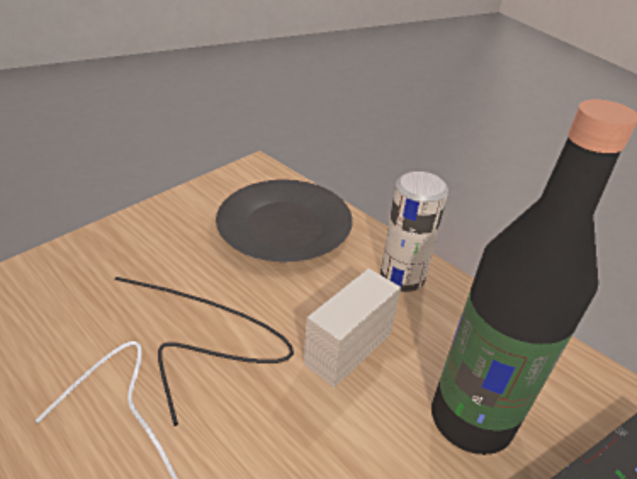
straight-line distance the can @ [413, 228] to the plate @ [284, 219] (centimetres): 20.9
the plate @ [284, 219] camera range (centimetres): 69.1
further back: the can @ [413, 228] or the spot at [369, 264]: spot at [369, 264]
